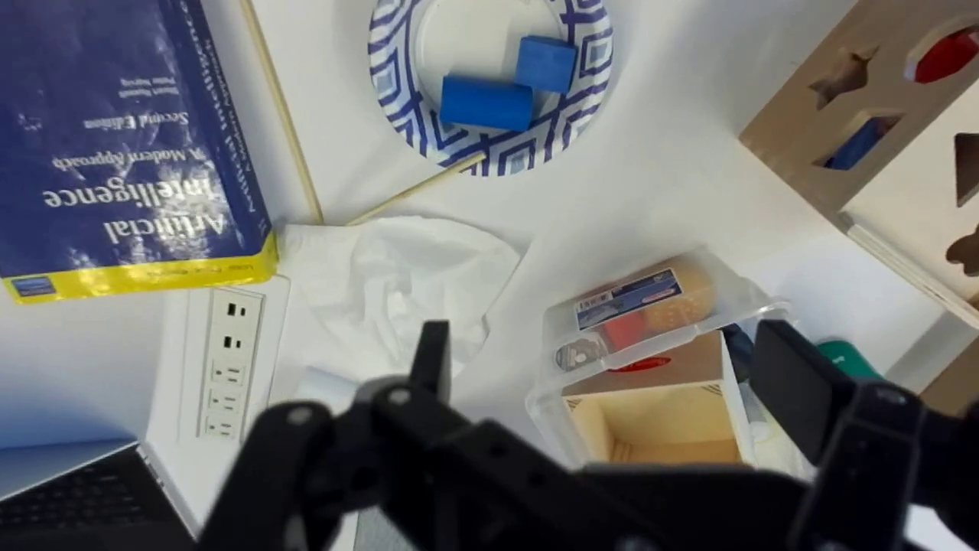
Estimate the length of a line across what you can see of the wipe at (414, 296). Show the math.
Actual size ≈ 16.7 cm
Endpoints: (307, 303), (500, 291)
Size in the image = √((500 - 307)² + (303 - 291)²) = 193 px
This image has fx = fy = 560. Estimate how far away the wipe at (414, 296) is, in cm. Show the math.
Distance = focal length × actual size / size in the image = 560 × 16.7 / 193 = 48.5 cm
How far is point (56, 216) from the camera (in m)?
0.371
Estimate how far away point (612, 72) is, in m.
0.391
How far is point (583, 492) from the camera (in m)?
0.080
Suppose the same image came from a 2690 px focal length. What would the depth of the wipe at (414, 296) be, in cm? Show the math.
Distance = focal length × actual size / size in the image = 2690 × 16.7 / 193 = 232.8 cm
